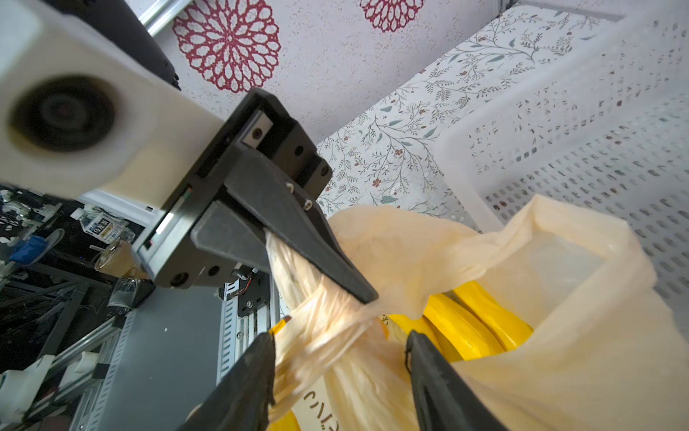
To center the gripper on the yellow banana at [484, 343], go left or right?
Right

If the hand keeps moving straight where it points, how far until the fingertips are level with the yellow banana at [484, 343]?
7.4 centimeters

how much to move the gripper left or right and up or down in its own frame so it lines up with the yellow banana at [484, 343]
Right: 12.0 centimeters, down: 9.7 centimeters

